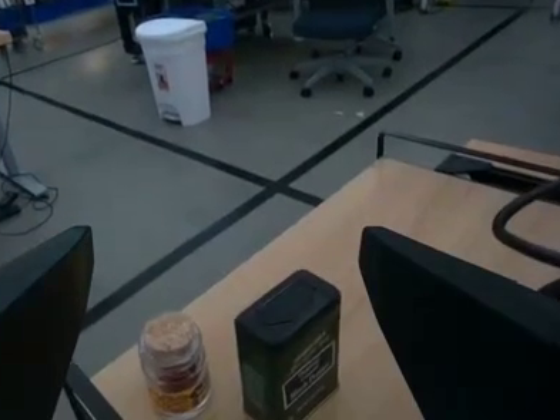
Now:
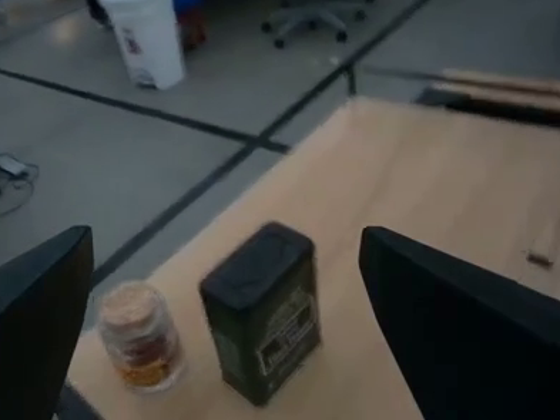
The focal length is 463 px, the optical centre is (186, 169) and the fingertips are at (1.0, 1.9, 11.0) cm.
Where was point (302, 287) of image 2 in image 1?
[327, 332]
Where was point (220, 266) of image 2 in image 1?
[255, 305]
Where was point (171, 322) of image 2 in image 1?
[204, 353]
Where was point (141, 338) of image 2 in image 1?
[177, 365]
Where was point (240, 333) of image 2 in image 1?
[269, 368]
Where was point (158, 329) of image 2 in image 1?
[193, 359]
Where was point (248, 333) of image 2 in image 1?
[277, 368]
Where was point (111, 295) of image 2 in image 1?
[154, 323]
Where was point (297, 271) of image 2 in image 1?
[324, 316]
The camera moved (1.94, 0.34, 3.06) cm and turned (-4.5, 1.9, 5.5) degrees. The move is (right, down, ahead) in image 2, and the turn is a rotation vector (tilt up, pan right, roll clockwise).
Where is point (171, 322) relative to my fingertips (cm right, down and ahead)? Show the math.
In image 1: (204, 353)
Lens distortion: small
Without the rotation = (204, 353) rotated by (4.5, -1.9, -5.5) degrees = (204, 310)
Parallax in x = 204 - 171 = 33 px
Pixels from centre = 204 - 186 = 18 px
Depth = (focal length · move right - pixels from centre · move ahead) / parallax = (463 · 1.94 - 18 · 3.06) / 33 = (898.22 - 55.08) / 33 = 843.14 / 33 = 25.5 cm
Right of the camera = (x - centre x) · depth / focal length = (171 - 186) · 25.5 / 463 = -0.8 cm
Down from the camera = (y - centre y) · depth / focal length = (322 - 169) · 25.5 / 463 = 8.4 cm
From the fingertips = (right, down, depth) - fingertips = (-0.8, 8.4, 25.5) - (1.0, 1.9, 11.0) = (-1.8, 6.5, 14.5) cm
Would the fingertips close on that exact spot? no
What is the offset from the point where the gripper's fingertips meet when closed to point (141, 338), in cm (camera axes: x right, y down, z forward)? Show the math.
In image 1: (177, 365)
Lens distortion: small
Without the rotation = (177, 365) rotated by (4.5, -1.9, -5.5) degrees = (179, 324)
Parallax in x = 179 - 141 = 38 px
Pixels from centre = 179 - 186 = -7 px
Depth = (focal length · move right - pixels from centre · move ahead) / parallax = (463 · 1.94 - (-7) · 3.06) / 38 = (898.22 - (-21.42)) / 38 = 919.64 / 38 = 24.2 cm
Right of the camera = (x - centre x) · depth / focal length = (141 - 186) · 24.2 / 463 = -2.4 cm
Down from the camera = (y - centre y) · depth / focal length = (338 - 169) · 24.2 / 463 = 8.8 cm
From the fingertips = (right, down, depth) - fingertips = (-2.4, 8.8, 24.2) - (1.0, 1.9, 11.0) = (-3.4, 6.9, 13.2) cm
Would the fingertips close on that exact spot? no
